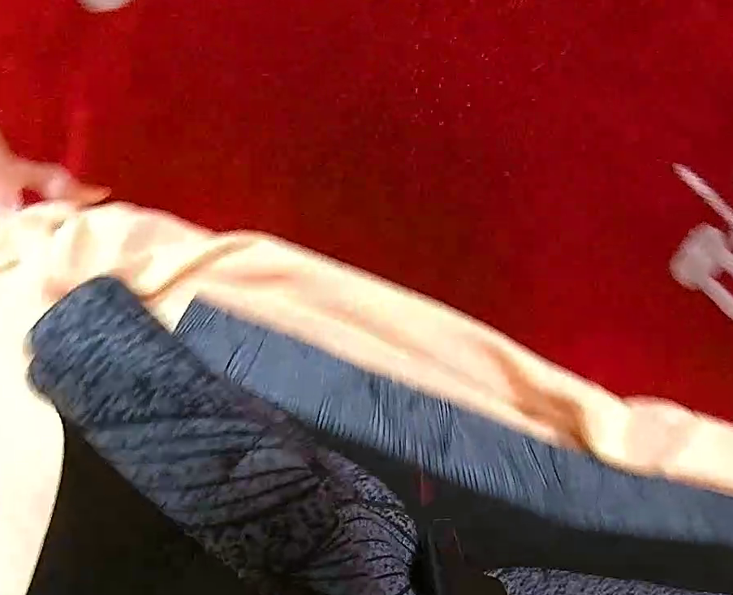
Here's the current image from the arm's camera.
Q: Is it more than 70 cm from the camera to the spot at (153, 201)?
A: No.
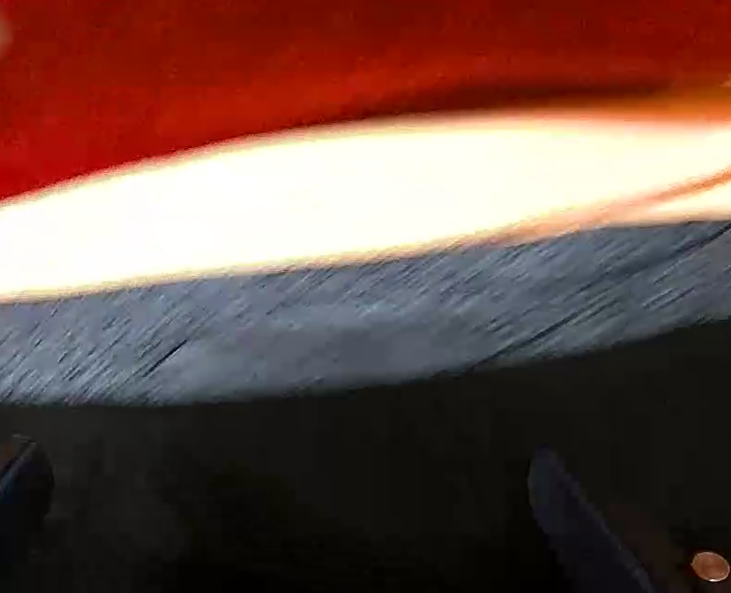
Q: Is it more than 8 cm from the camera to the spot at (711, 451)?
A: Yes.
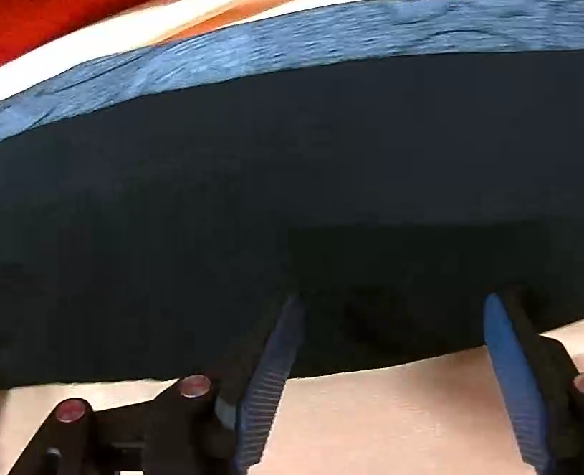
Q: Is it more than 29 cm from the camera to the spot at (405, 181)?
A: No.
